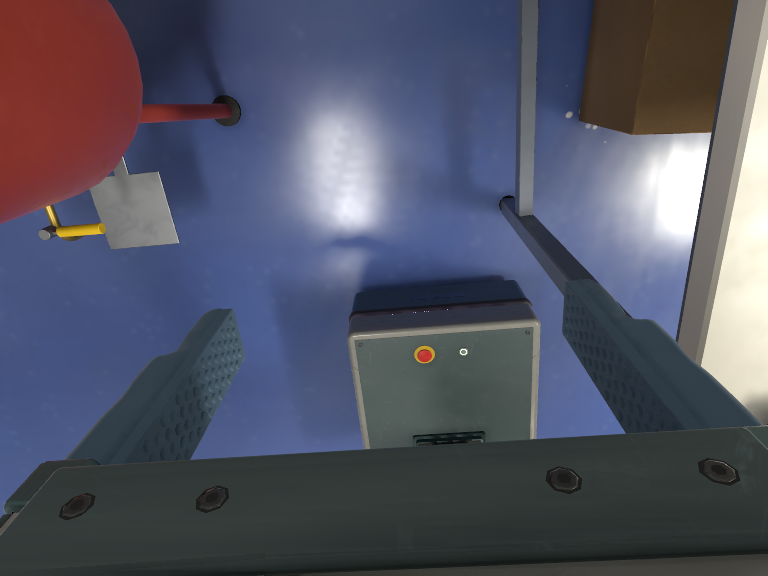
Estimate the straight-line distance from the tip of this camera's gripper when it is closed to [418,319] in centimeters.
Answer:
95.6

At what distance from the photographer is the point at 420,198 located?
1.21 m

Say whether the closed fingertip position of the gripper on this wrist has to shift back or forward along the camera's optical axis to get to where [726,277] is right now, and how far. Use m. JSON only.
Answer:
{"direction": "forward", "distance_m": 0.180}

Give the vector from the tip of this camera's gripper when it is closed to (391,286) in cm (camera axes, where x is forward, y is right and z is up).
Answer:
(115.4, 1.6, 1.5)

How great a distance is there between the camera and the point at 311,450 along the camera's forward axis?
1.57 meters

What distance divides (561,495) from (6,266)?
5.426ft

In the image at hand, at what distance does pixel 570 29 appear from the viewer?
3.446 feet

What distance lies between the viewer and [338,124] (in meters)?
1.14

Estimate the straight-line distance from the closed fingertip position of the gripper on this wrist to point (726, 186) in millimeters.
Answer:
290

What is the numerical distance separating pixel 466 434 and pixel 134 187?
3.128 feet

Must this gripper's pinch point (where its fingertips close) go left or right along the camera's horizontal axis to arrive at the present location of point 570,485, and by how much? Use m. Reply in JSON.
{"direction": "right", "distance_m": 0.021}

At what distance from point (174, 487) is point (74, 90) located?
682 millimetres

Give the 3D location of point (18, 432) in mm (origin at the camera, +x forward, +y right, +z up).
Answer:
(1567, -1205, -476)

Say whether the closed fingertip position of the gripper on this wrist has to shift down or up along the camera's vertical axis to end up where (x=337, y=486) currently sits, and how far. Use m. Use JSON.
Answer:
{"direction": "down", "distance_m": 0.018}

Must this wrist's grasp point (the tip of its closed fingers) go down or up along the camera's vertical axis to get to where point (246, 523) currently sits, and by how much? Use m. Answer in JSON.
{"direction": "down", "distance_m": 0.021}

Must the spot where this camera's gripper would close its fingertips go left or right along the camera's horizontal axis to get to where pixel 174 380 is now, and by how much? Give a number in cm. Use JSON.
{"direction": "left", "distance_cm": 6.0}

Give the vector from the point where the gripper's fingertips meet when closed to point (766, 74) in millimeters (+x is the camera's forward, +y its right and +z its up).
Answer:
(125, 228, 141)

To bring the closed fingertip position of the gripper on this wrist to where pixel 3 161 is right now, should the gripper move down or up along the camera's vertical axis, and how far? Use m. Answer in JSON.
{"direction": "up", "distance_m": 0.146}

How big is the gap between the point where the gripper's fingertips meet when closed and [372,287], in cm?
115.7

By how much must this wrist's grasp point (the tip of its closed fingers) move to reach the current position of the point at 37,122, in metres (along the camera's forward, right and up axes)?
(0.374, -0.396, 0.198)
